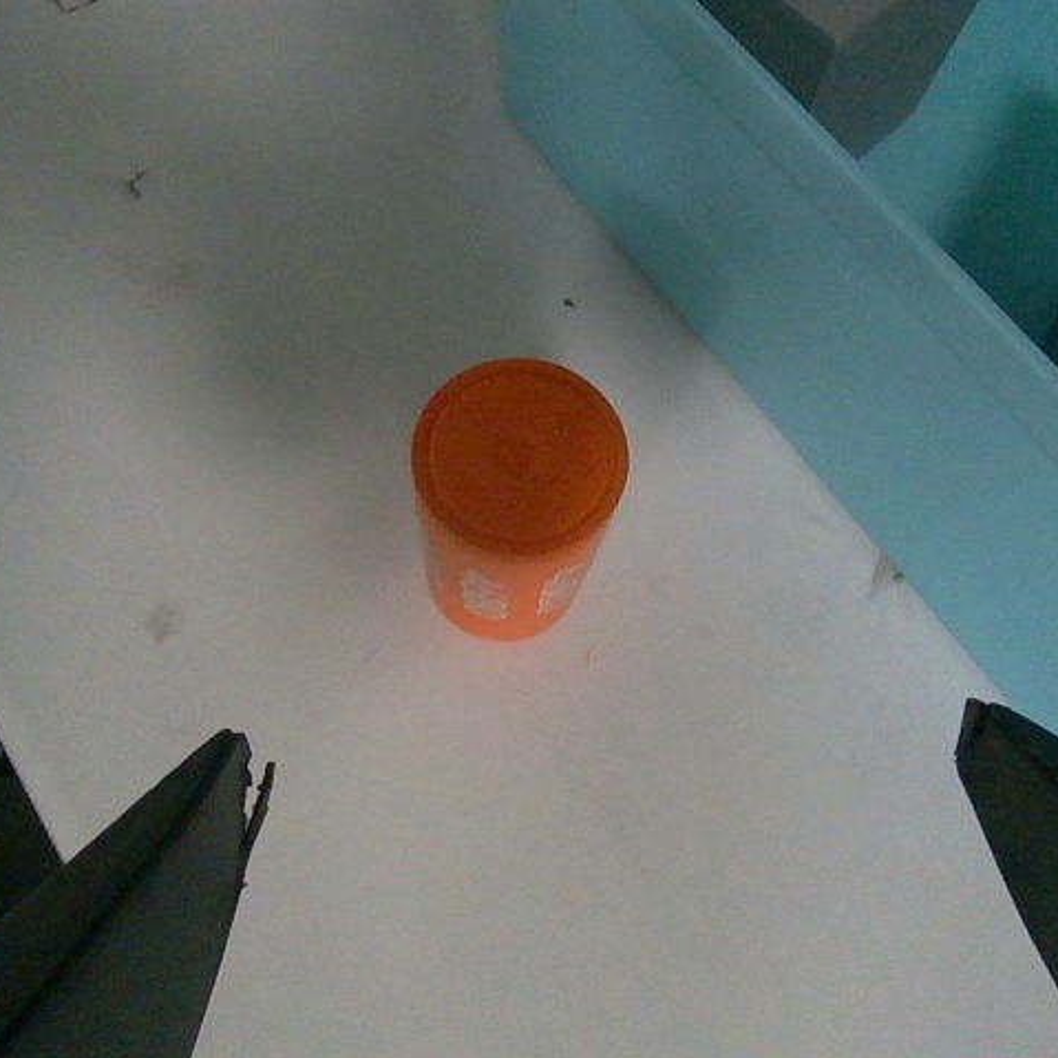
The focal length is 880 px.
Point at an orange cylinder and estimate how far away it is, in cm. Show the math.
Location: (522, 442)
Edges: (420, 512), (624, 483)
Span in pixels = sqrt((624 - 420)^2 + (512 - 483)^2) = 206 px
Real span: about 4.1 cm
Distance = focal length * real span / span in pixels = 880 * 4.1 / 206 = 17.5 cm
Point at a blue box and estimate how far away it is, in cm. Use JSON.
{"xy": [1045, 542], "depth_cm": 19.2}
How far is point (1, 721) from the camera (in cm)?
23.5
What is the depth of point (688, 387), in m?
0.278
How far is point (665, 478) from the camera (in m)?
0.269
